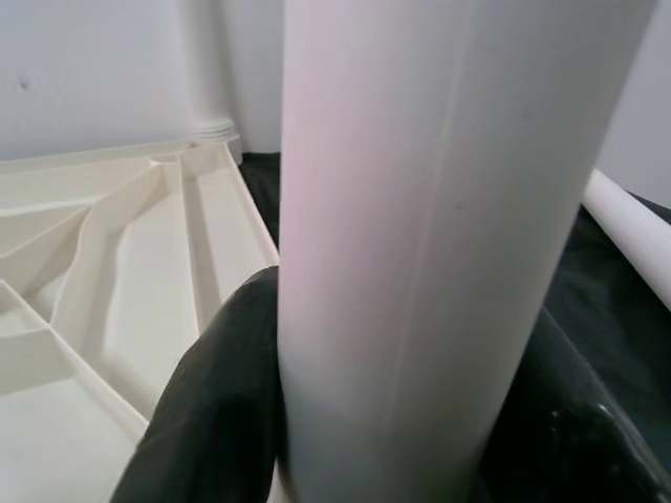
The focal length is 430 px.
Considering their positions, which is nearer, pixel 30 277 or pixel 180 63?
pixel 30 277

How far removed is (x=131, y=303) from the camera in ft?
0.817

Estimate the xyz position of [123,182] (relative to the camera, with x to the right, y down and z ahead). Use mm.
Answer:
(-222, -62, 445)

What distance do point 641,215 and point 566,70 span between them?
0.329 meters

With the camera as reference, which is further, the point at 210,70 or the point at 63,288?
the point at 210,70

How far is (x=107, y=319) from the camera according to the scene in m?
0.235

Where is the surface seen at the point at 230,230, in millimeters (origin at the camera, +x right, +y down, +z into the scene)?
(-77, -9, 317)

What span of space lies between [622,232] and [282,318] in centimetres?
34.2

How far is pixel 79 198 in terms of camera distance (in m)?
0.428

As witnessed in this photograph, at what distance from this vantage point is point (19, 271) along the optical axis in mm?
282

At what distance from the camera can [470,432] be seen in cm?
5.8

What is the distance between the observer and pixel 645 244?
0.287 m

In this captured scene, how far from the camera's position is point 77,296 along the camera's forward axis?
25.0 centimetres

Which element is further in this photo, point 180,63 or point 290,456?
point 180,63

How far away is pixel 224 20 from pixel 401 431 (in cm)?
53.0

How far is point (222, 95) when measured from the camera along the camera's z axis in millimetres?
507

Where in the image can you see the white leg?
(441,231)

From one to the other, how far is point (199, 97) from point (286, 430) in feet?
1.649
